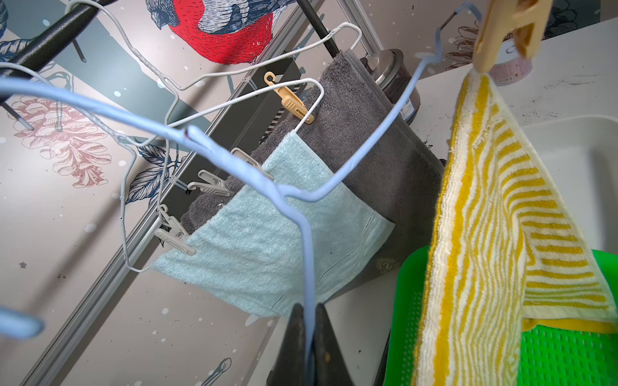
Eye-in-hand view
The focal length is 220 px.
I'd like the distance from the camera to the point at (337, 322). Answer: 0.502 metres
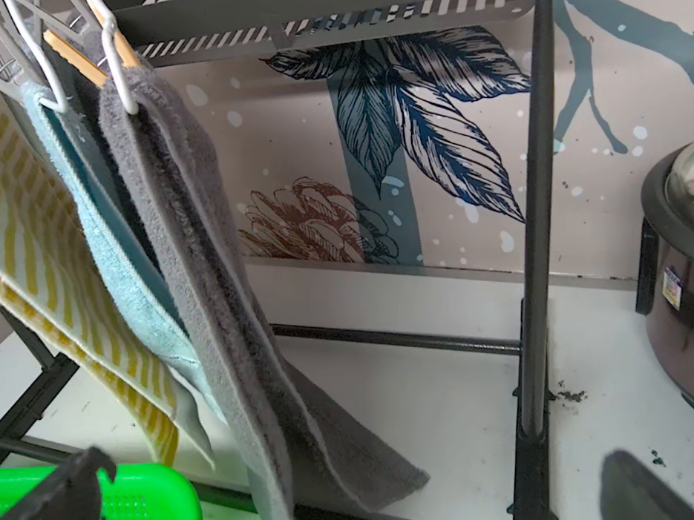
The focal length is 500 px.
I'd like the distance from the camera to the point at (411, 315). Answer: 0.612 metres
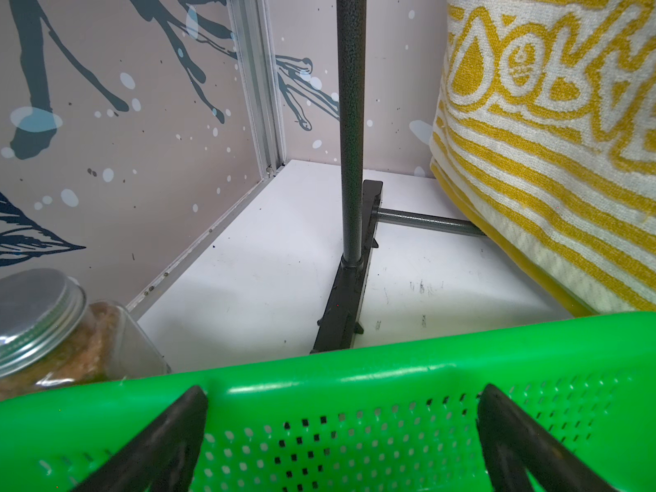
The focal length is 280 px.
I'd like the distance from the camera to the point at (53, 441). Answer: 0.106 metres
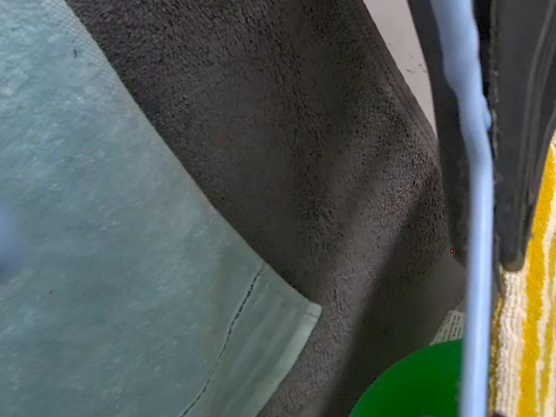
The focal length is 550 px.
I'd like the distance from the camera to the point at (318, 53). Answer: 0.282 metres
